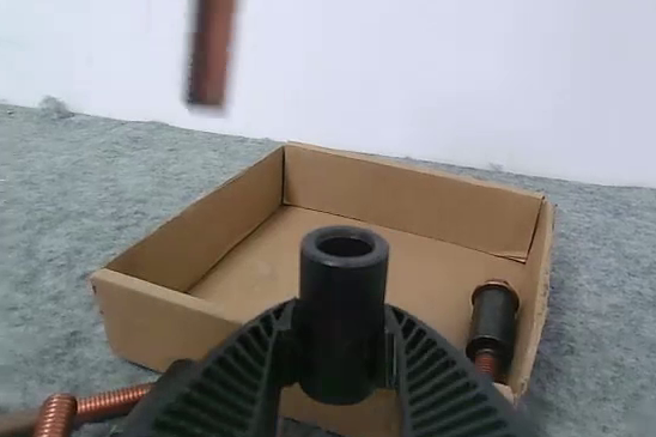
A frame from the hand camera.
Input: Determine whether the sleeve is wider than 8 millimetres.
Options: Yes | No
Output: Yes
Input: Distance of the sleeve from the lens?
Options: 189 millimetres | 34 millimetres | 60 millimetres | 107 millimetres
Output: 107 millimetres
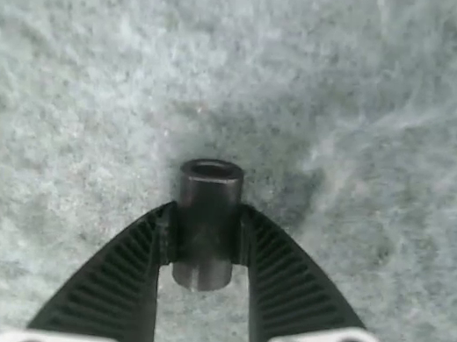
Input: Distance of the dark sleeve from the lens?
Options: 76 millimetres | 108 millimetres
Output: 108 millimetres
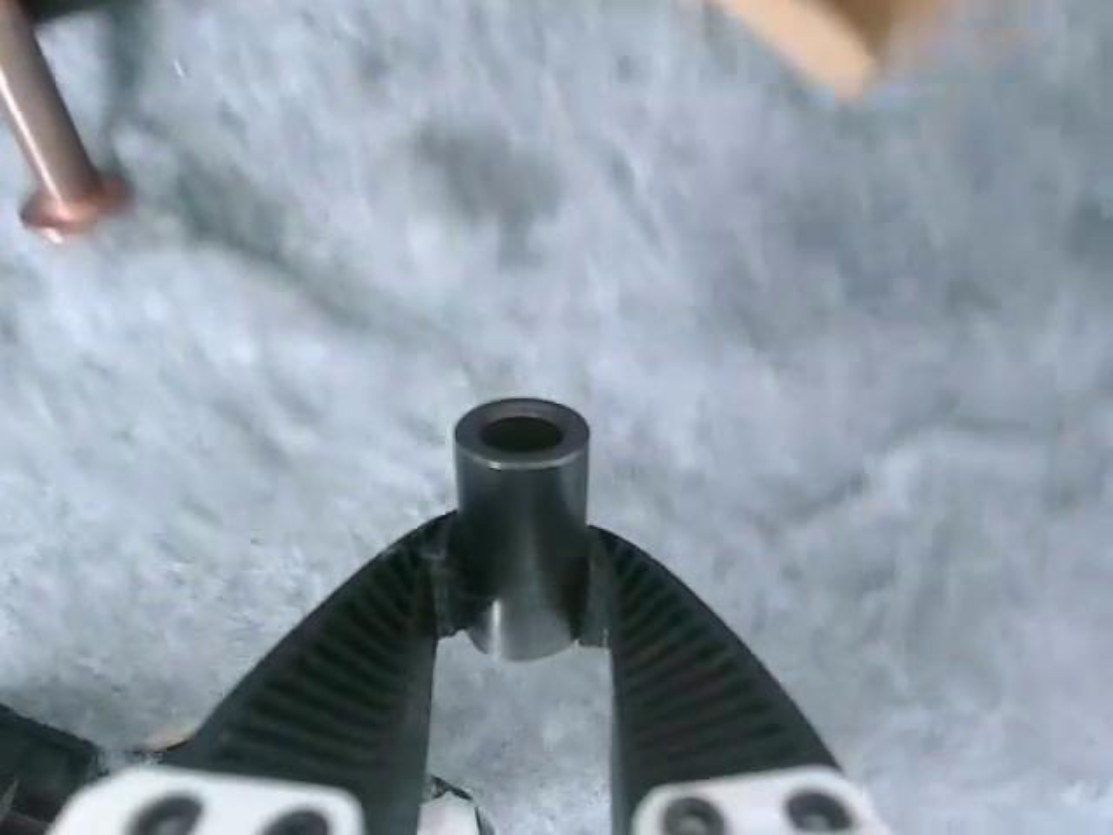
Input: Distance of the sleeve from the lens?
Options: 105 millimetres | 71 millimetres
Output: 105 millimetres
